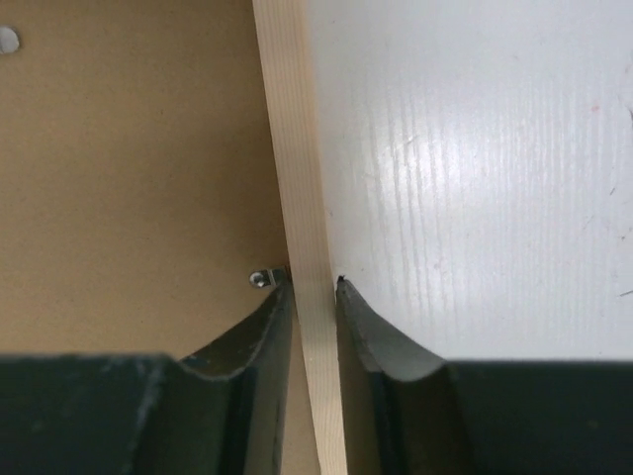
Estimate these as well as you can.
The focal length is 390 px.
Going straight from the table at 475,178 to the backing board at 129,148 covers 0.132 metres.
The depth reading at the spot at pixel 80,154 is 0.138 metres.
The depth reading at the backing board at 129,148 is 0.138 metres.
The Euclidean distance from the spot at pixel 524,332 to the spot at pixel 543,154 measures 0.077 metres.
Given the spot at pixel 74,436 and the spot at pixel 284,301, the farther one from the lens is the spot at pixel 284,301.
